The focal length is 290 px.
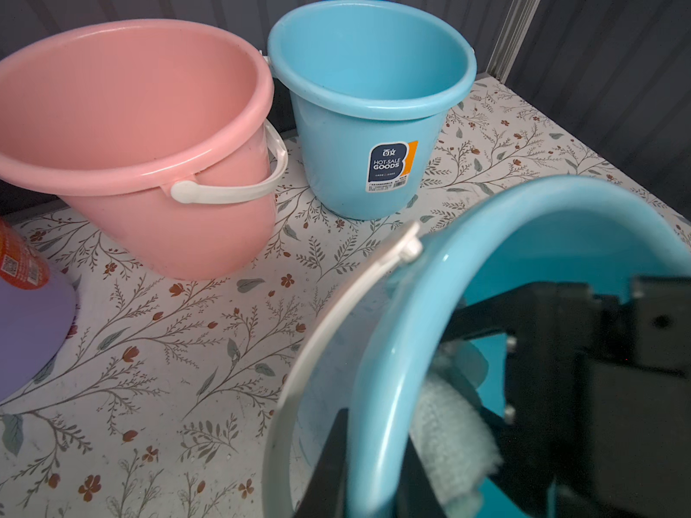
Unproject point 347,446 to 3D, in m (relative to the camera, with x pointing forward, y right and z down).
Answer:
(0.073, 0.001, 0.044)

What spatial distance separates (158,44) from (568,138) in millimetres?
655

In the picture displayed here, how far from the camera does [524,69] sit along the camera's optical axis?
0.627 m

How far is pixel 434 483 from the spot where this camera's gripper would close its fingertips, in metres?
0.040

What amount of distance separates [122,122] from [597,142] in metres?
0.786

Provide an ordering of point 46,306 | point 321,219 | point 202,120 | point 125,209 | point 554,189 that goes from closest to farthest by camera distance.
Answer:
point 554,189 < point 125,209 < point 46,306 < point 202,120 < point 321,219

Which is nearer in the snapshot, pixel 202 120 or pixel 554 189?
pixel 554 189

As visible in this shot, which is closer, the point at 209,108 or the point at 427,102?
the point at 427,102

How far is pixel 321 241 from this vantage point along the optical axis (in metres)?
0.394

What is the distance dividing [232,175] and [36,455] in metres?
0.286

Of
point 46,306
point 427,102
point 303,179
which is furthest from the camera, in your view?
point 303,179

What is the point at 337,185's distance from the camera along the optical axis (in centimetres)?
35.2

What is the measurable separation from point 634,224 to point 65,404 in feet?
1.459

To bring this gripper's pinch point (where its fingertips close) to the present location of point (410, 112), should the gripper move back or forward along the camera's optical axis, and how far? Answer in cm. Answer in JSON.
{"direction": "forward", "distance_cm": 15.9}

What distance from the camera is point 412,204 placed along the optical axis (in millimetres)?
432

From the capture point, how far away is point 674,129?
17.61 inches

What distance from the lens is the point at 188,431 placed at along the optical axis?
0.282m

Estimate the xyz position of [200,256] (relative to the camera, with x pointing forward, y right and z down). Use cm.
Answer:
(30.6, -14.5, -0.2)

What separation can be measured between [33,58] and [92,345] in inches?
9.73

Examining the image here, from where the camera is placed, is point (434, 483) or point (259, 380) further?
point (259, 380)

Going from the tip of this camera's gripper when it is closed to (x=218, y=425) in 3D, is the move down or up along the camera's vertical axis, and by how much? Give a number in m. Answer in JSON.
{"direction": "down", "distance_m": 0.097}

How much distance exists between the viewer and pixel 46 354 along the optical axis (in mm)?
303

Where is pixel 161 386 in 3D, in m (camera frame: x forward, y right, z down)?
(0.303, -0.181, 0.118)

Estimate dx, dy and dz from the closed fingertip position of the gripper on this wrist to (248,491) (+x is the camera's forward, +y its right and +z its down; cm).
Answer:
(16.4, -9.1, 13.8)

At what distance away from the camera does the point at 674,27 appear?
40.9 centimetres

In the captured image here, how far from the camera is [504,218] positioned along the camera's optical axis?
8.0 cm

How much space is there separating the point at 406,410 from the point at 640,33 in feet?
2.361
